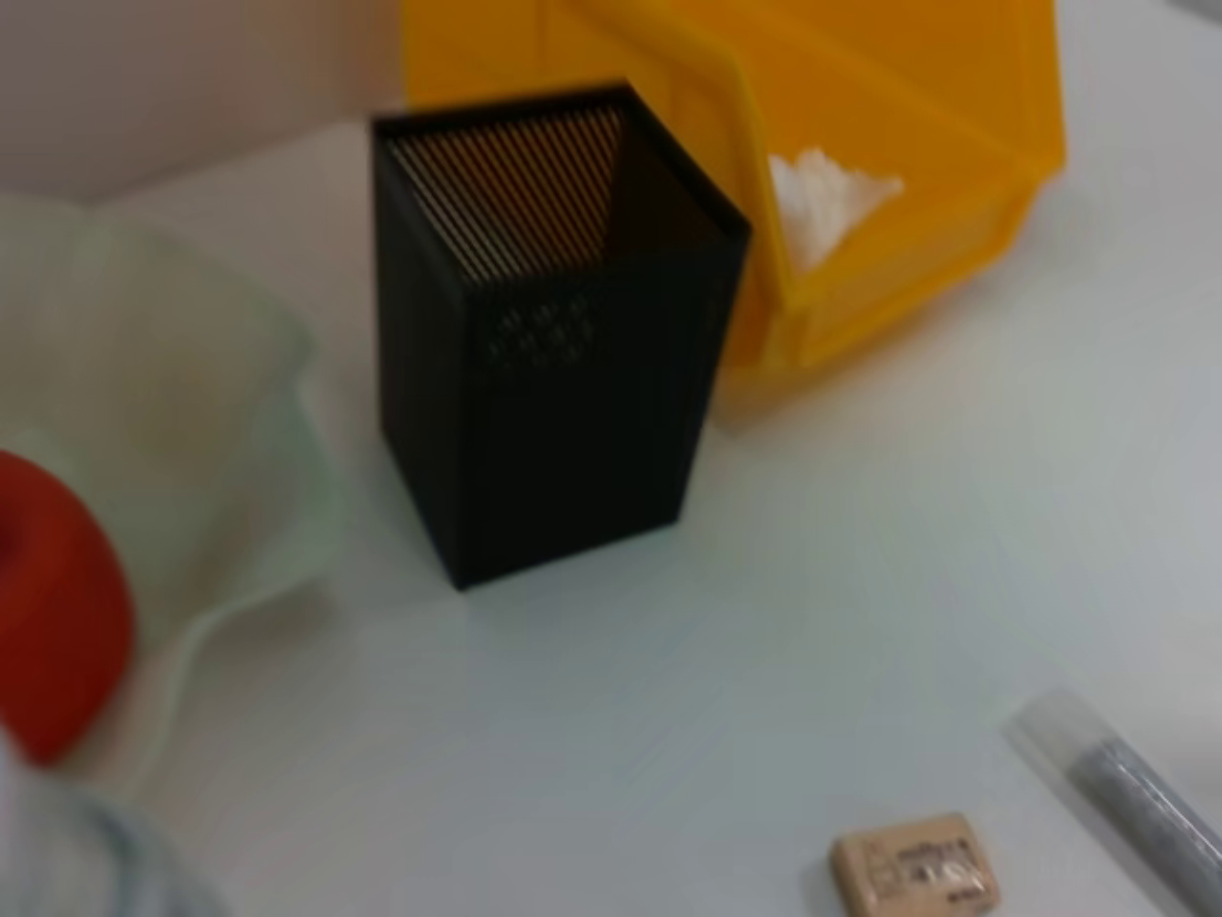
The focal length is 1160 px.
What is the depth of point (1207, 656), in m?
0.34
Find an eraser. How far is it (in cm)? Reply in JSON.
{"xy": [917, 864], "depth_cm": 26.9}
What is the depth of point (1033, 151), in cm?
39.3
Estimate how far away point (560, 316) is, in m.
0.26
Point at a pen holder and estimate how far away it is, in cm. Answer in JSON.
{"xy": [545, 381], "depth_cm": 27.3}
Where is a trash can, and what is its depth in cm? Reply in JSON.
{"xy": [898, 98], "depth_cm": 42.1}
